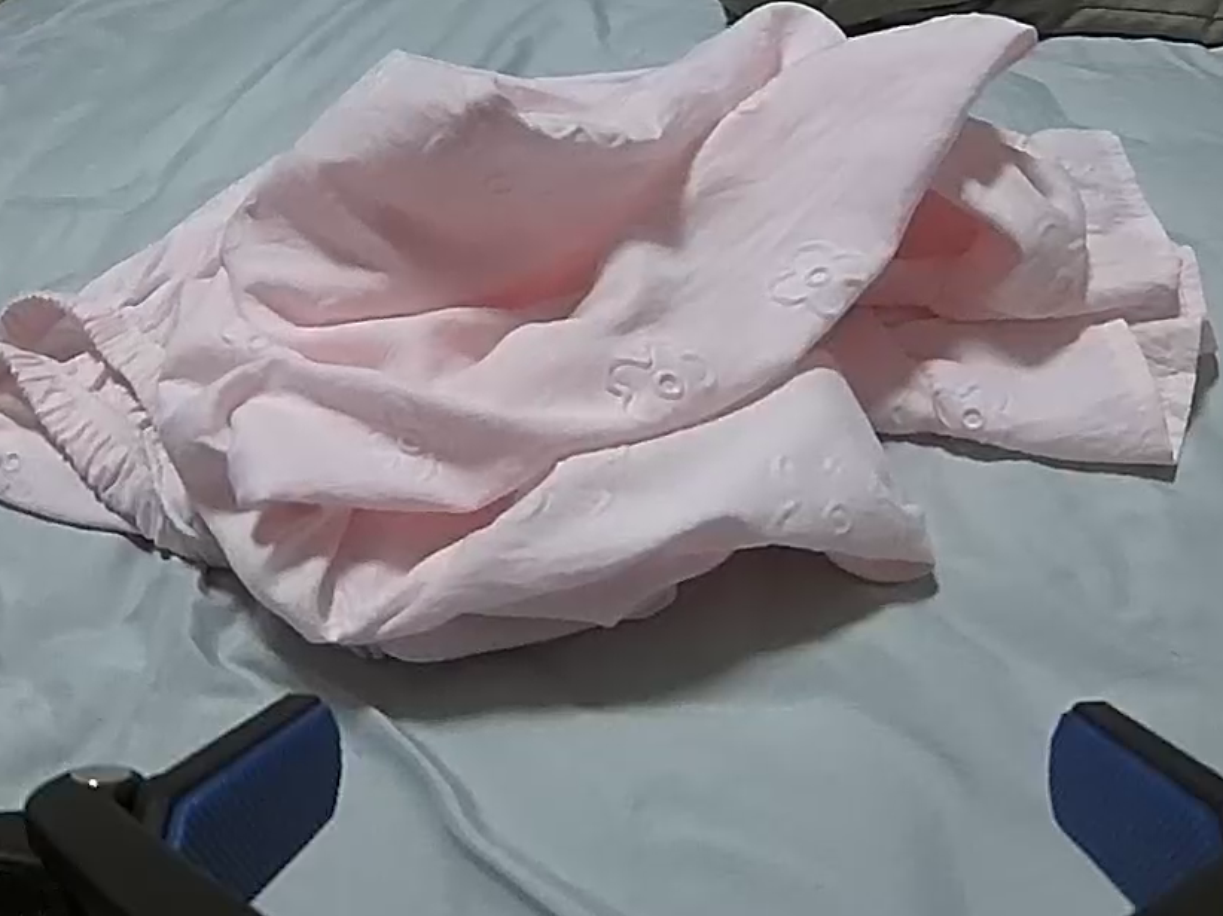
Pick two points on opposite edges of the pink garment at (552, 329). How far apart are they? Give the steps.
Real span ≈ 14.9 cm
Endpoints: (510, 78), (603, 623)
Span in the image = sqrt((603 - 510)^2 + (623 - 78)^2) = 553 px
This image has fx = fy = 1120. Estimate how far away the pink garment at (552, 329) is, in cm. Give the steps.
Depth = focal length * real span / span in the image = 1120 * 14.9 / 553 = 30.2 cm
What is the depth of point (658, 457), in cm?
28.8
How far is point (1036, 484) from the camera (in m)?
0.340
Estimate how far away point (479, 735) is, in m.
0.280
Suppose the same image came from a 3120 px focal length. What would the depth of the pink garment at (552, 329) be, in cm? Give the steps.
Depth = focal length * real span / span in the image = 3120 * 14.9 / 553 = 84.1 cm
